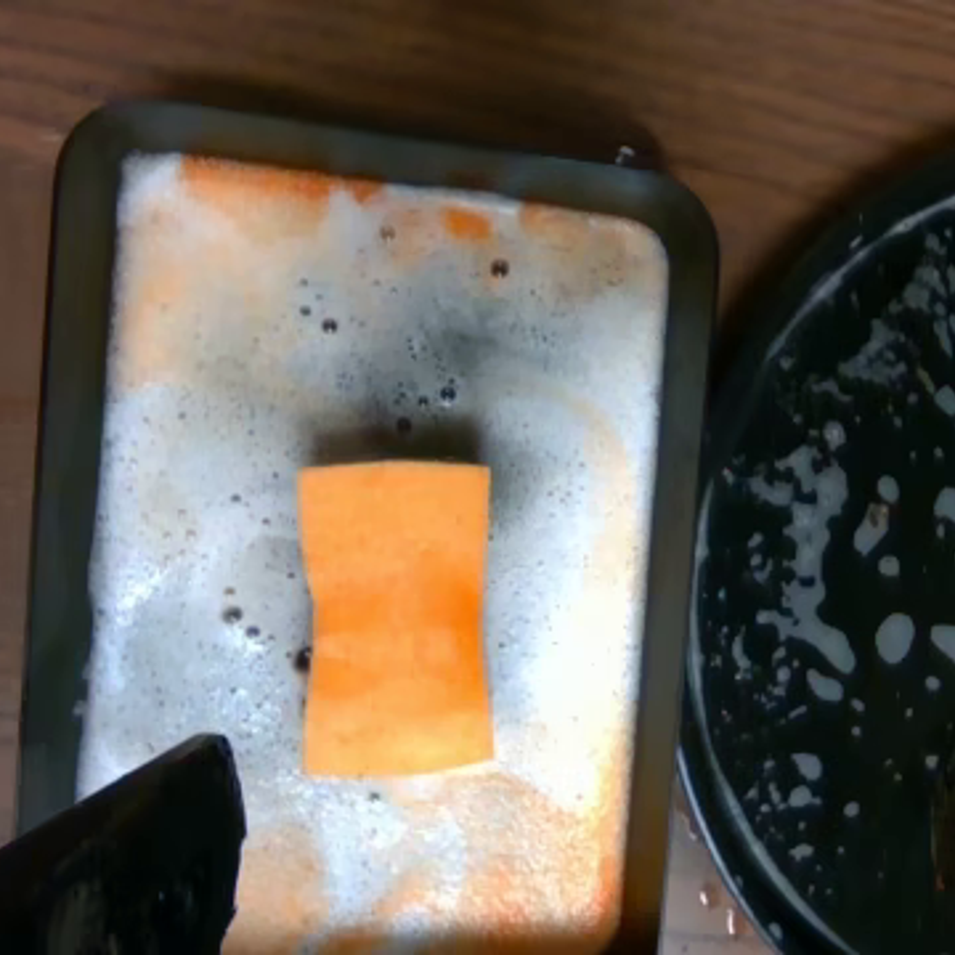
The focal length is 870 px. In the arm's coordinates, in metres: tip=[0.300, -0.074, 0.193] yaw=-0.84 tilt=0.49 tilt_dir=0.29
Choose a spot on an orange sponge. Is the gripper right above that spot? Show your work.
Orange sponge: at (396, 616)
Going straight down, the gripper lands at: (459, 583)
Offset right in the picture ≈ -0.019 m
Offset up in the picture ≈ -0.009 m
Picture right, in the arm's axes = (cos(yaw), sin(yaw)) = (cos(-0.84), sin(-0.84)) = (0.667, -0.745)
Picture up, in the arm's axes = (-sin(yaw), cos(yaw)) = (0.745, 0.667)
Move = offset right · picture right + offset up · picture up = -0.019 · (0.667, -0.745) + (-0.009) · (0.745, 0.667) = (-0.019, 0.008) m
New position = tip + move = (0.300, -0.074) + (-0.019, 0.008) = (0.281, -0.066) m
Distance to move = √((-0.019)² + 0.008²) = 0.021 m
Lined up (within 0.02 m)? 0.021 ≥ 0.02, so no
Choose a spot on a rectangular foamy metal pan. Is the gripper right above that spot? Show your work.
Rectangular foamy metal pan: at (80, 478)
Going straight down, the gripper lands at: (459, 583)
Offset right in the picture ≈ -0.109 m
Offset up in the picture ≈ 0.031 m
Picture right, in the arm's axes = (cos(yaw), sin(yaw)) = (cos(-0.84), sin(-0.84)) = (0.667, -0.745)
Picture up, in the arm's axes = (-sin(yaw), cos(yaw)) = (0.745, 0.667)
Move = offset right · picture right + offset up · picture up = -0.109 · (0.667, -0.745) + 0.031 · (0.745, 0.667) = (-0.050, 0.102) m
New position = tip + move = (0.300, -0.074) + (-0.050, 0.102) = (0.250, 0.028) m
Distance to move = √((-0.050)² + 0.102²) = 0.114 m
Lined up (within 0.02 m)? 0.114 ≥ 0.02, so no
